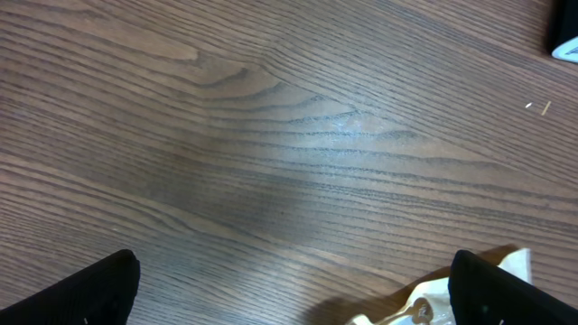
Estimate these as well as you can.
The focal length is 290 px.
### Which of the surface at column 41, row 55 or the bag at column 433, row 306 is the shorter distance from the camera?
The surface at column 41, row 55.

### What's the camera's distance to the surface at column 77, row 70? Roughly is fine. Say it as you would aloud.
Twenty-two centimetres.

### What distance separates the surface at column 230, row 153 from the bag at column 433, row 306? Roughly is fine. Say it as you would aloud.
Twenty-two centimetres.

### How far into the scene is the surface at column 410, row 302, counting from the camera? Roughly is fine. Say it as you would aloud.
Twenty-six centimetres.

